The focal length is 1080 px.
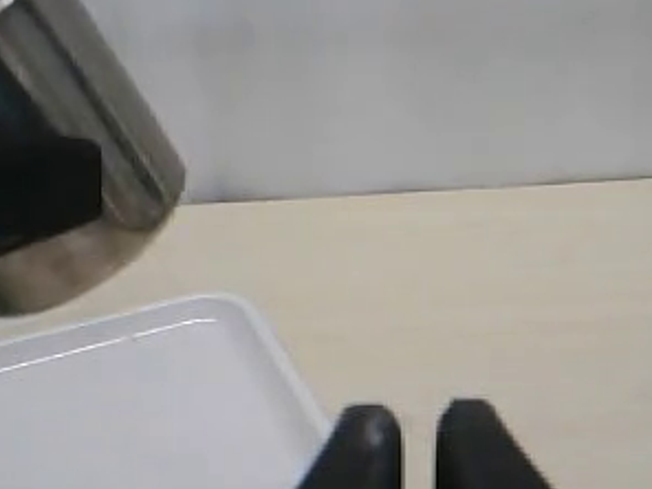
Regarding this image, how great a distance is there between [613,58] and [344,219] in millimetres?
196

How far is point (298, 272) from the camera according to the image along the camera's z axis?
2.047 ft

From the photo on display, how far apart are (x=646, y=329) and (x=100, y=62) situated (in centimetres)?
36.0

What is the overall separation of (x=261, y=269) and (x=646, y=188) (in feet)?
0.859

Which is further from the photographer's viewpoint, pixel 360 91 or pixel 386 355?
pixel 360 91

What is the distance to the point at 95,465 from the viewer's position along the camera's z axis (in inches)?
18.73

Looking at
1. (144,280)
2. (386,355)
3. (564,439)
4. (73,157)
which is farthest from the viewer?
(144,280)

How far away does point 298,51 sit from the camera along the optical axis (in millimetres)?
665

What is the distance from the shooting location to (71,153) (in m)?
0.258

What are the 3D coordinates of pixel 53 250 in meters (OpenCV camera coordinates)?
(-0.067, 0.001, 0.273)

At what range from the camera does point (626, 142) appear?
0.702 m

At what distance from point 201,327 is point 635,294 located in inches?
9.18

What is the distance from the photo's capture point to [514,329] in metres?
0.554

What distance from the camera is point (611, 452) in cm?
46.1

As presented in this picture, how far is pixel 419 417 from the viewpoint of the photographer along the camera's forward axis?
49.3 centimetres

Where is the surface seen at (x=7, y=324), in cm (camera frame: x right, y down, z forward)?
(-16.9, 4.3, 58.9)

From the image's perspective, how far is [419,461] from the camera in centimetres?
46.3

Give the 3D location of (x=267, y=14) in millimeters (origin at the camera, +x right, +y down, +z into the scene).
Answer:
(-35, -138, 653)

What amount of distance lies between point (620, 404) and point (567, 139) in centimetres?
25.4

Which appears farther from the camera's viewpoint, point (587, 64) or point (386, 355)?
point (587, 64)

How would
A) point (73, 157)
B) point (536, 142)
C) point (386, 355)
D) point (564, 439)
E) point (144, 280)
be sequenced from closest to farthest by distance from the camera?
point (73, 157) < point (564, 439) < point (386, 355) < point (144, 280) < point (536, 142)

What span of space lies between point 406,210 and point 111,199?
42.7cm

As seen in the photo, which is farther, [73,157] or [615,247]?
[615,247]
